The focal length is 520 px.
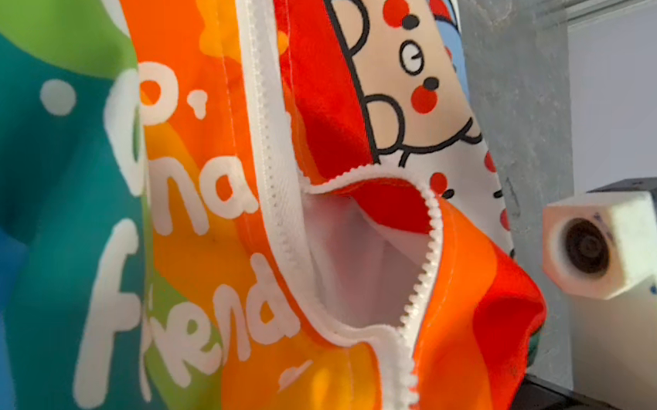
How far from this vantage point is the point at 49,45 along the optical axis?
12.1cm

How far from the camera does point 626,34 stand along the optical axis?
714mm

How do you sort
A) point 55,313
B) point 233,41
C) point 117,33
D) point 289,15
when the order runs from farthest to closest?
1. point 289,15
2. point 233,41
3. point 117,33
4. point 55,313

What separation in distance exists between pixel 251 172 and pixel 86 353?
85mm

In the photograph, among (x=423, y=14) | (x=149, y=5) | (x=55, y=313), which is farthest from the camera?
(x=423, y=14)

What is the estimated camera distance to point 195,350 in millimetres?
143

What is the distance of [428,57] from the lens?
25.4 cm

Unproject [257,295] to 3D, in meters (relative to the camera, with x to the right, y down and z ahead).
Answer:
(-0.023, 0.028, 0.166)

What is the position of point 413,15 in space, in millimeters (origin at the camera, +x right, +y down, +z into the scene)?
(39, -80, 252)

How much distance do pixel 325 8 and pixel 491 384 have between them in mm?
159

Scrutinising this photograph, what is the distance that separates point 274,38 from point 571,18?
67.9 cm

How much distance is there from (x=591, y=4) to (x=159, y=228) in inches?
29.65

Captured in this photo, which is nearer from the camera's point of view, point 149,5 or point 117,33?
point 117,33

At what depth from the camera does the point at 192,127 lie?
0.541 feet

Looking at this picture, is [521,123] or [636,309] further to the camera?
[521,123]

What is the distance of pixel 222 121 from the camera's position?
0.173m

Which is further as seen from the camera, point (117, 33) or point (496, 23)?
point (496, 23)

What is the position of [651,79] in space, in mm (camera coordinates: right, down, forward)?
(405, -143, 682)

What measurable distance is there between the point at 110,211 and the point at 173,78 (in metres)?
0.059

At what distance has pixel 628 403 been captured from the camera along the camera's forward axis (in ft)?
0.605

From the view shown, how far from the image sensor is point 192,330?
0.146 metres

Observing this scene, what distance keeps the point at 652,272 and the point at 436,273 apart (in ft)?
0.237

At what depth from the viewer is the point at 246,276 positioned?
16.6cm
